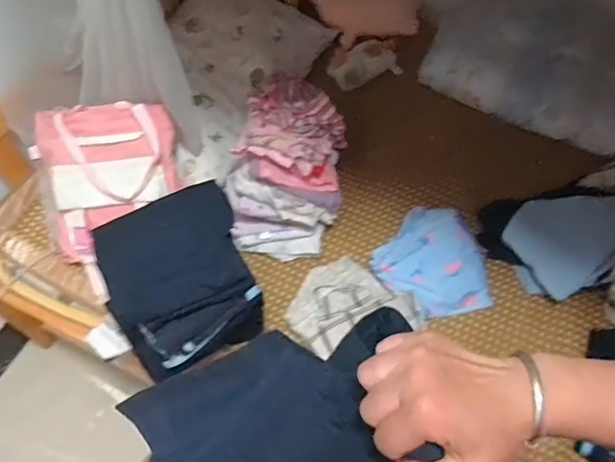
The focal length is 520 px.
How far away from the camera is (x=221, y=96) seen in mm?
1144

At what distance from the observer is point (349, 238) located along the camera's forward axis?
1143mm

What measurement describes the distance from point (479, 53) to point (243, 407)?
1.19 metres

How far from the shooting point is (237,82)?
1.24 meters

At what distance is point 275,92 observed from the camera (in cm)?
101.9

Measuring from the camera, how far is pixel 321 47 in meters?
1.41

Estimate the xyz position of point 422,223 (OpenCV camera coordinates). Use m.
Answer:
(0.241, -0.017, 1.085)

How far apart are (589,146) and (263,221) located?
31.55 inches

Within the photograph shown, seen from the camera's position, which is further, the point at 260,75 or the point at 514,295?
the point at 260,75

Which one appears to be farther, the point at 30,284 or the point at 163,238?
the point at 30,284

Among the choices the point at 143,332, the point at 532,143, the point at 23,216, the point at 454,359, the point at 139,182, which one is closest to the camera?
the point at 454,359

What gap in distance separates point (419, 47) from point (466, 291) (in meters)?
0.70

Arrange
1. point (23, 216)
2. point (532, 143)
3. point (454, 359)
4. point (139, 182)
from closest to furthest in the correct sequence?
point (454, 359) → point (139, 182) → point (23, 216) → point (532, 143)

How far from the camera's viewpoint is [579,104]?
1.19 meters

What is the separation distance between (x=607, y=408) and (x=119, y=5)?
0.75 meters

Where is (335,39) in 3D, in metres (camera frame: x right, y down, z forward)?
(0.074, -0.514, 1.399)

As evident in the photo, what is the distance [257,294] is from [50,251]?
1.644ft

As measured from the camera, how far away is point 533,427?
329 mm

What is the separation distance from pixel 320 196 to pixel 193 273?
1.117 ft

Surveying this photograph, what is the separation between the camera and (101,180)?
0.99 meters

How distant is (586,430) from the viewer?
0.34 meters

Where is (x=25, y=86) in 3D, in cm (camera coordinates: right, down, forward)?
(-53.6, -27.5, 99.1)

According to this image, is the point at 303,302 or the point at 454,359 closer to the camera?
the point at 454,359
